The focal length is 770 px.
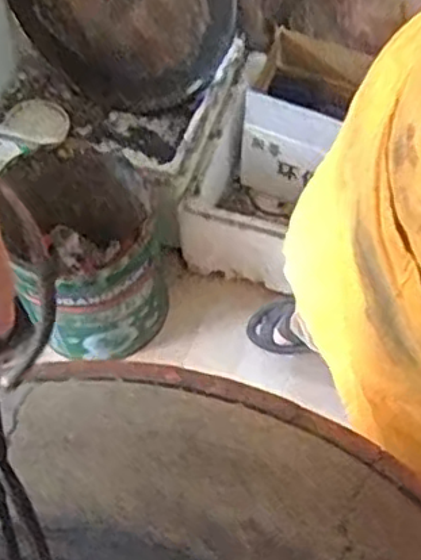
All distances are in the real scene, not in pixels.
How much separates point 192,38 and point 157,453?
1.361m

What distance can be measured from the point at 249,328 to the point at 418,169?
3.754ft

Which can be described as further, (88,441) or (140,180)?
(140,180)

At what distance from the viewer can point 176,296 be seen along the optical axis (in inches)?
64.24

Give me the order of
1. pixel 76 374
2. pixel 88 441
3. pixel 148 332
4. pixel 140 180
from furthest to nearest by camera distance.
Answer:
pixel 148 332 > pixel 140 180 > pixel 76 374 > pixel 88 441

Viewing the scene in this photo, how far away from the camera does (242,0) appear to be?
162.9 centimetres

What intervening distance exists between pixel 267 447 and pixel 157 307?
3.252 ft

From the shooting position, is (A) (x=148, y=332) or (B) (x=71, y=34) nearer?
(A) (x=148, y=332)

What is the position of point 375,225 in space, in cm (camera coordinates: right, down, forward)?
(11.2, -3.6, 52.1)

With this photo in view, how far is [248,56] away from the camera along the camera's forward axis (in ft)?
5.375

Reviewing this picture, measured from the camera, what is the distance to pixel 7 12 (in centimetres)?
180.6

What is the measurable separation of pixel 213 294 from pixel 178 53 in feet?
1.759

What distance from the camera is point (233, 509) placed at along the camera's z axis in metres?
0.478

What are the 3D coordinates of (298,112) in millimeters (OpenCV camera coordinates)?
(170, -317, 1511)

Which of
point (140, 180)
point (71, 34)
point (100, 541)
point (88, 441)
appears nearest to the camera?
point (100, 541)

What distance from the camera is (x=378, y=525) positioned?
1.628 feet

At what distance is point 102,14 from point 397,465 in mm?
1391

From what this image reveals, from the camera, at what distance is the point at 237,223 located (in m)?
1.470

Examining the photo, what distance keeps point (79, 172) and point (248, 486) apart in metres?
1.050

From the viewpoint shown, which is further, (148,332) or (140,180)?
(148,332)

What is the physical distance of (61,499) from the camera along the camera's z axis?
0.480 metres

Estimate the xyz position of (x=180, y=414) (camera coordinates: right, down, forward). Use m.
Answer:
(-0.022, 0.097, 0.546)

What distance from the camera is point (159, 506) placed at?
47.6cm
